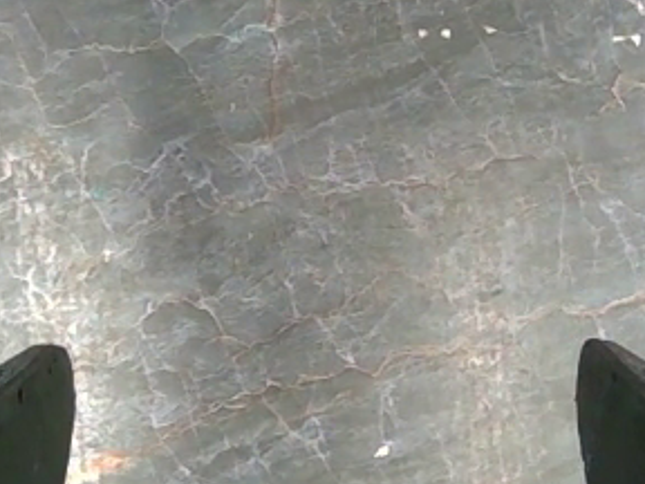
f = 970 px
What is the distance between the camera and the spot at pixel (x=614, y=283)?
31.2 centimetres

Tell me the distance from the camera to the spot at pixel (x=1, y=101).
28.1 centimetres

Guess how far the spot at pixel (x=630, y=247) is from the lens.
31.1 centimetres

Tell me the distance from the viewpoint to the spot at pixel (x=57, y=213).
28.8 centimetres

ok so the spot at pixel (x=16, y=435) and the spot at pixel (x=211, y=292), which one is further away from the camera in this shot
the spot at pixel (x=211, y=292)

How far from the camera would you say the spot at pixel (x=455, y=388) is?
31.1 centimetres

